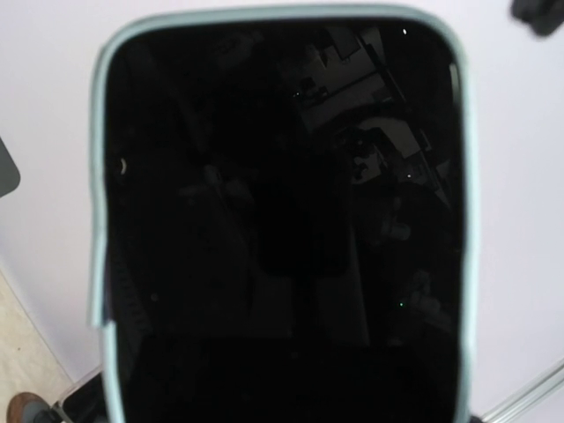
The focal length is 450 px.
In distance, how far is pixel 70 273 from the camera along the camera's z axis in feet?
1.820

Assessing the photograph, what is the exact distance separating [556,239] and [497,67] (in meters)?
0.316

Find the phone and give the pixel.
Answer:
[282,220]

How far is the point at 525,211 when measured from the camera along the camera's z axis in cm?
66.7

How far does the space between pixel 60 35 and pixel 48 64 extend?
40mm

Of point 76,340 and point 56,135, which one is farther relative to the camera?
point 76,340

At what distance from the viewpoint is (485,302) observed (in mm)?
689

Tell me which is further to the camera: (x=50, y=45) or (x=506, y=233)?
(x=506, y=233)

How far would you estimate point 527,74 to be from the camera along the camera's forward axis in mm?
614

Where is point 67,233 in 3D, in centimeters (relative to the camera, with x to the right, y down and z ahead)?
(-27.1, 2.7, 54.7)

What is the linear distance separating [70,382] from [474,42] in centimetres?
72.4

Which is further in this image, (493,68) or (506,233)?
(506,233)

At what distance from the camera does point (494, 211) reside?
65.2 cm

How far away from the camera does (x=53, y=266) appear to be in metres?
0.549

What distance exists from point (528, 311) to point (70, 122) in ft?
2.550

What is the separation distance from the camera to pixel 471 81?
0.594 meters

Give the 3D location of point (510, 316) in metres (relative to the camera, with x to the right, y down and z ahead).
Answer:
(0.399, 0.180, 0.708)

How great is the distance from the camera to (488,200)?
2.120 ft
